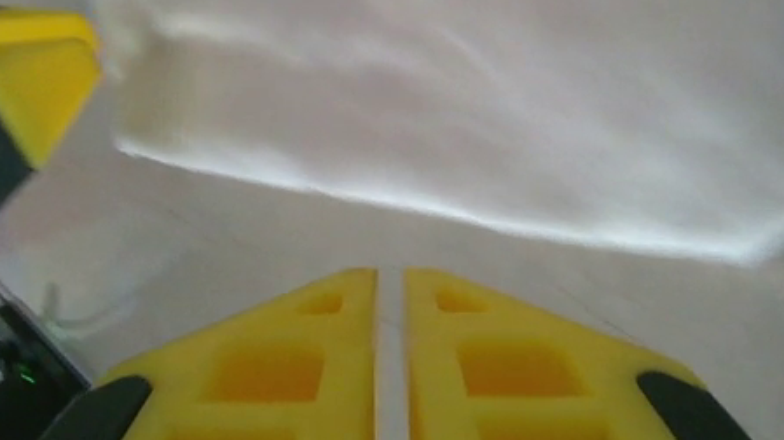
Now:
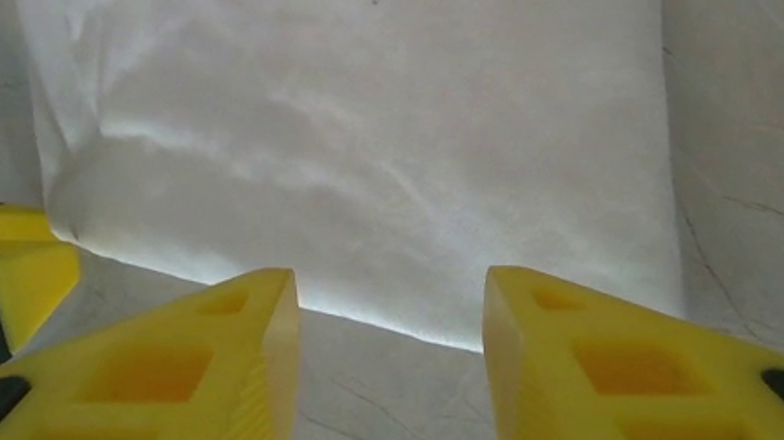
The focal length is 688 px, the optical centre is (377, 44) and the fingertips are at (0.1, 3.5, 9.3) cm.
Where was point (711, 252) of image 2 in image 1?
out of view
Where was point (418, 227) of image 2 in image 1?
[484, 97]
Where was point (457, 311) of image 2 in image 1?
[531, 194]
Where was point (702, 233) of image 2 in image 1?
out of view
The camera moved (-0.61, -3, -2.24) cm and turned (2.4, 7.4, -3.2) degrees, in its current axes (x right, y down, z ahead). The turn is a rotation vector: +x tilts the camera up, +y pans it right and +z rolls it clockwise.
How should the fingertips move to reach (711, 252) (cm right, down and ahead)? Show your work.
Same point in image 1: out of view, so can't triangulate
Estimated depth ≈ 14.1 cm
Right of the camera = (x − centre x) × depth / focal length = (711 − 377) × 14.1 / 688 = 6.8 cm
Down from the camera = (y − centre y) × depth / focal length = (252 − 44) × 14.1 / 688 = 4.3 cm
From the fingertips = (right, down, depth) − fingertips = (6.8, 4.3, 14.1) − (0.1, 3.5, 9.3) = (6.7, 0.8, 4.8) cm
If I closed now, would that point be between the fingertips? no
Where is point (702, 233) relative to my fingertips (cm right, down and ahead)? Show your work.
Same point in image 1: out of view, so can't triangulate
Estimated depth ≈ 14.1 cm
Right of the camera = (x − centre x) × depth / focal length = (702 − 377) × 14.1 / 688 = 6.7 cm
Down from the camera = (y − centre y) × depth / focal length = (233 − 44) × 14.1 / 688 = 3.9 cm
From the fingertips = (right, down, depth) − fingertips = (6.7, 3.9, 14.1) − (0.1, 3.5, 9.3) = (6.6, 0.4, 4.8) cm
If I closed now, would that point be between the fingertips? no
